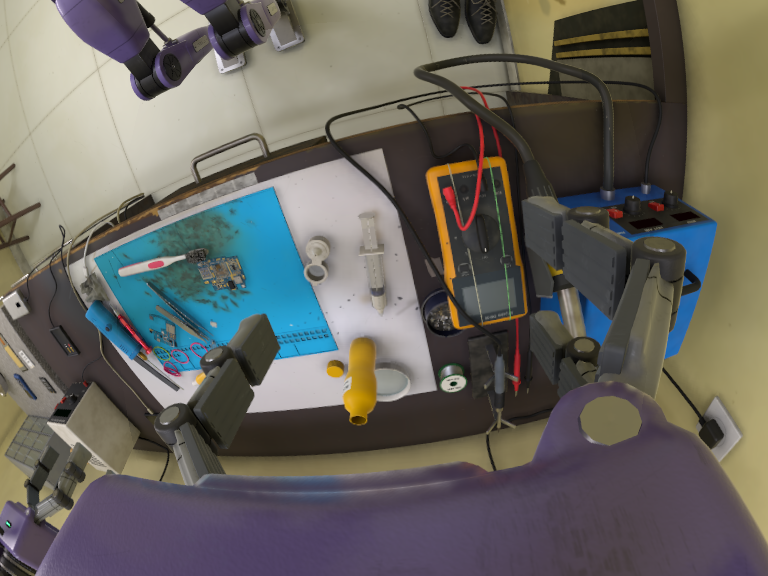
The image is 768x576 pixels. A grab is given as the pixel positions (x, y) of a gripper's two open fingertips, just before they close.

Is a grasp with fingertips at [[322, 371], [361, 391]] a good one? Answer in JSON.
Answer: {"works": false, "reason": "finger_hits_object"}

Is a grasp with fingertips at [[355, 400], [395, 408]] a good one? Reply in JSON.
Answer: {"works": false, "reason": "finger_hits_object"}

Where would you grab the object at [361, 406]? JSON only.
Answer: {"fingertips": [[335, 396], [385, 396]]}

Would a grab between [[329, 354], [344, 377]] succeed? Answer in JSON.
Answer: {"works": true}

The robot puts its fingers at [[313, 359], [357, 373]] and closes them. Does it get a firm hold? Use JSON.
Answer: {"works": true}

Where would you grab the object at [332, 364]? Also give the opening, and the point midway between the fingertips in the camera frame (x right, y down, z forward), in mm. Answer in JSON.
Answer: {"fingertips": [[321, 364], [350, 368]], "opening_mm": 47, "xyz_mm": [-76, 124, 526]}

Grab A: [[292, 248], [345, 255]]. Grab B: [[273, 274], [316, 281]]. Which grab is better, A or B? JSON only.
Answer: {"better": "A", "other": "finger_hits_object"}

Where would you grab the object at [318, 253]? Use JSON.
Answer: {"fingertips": [[298, 257], [337, 264]]}

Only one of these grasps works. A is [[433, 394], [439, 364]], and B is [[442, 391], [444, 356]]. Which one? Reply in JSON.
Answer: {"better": "B", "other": "slips"}

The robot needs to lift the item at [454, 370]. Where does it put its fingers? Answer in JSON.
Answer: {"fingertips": [[432, 378], [470, 369]]}

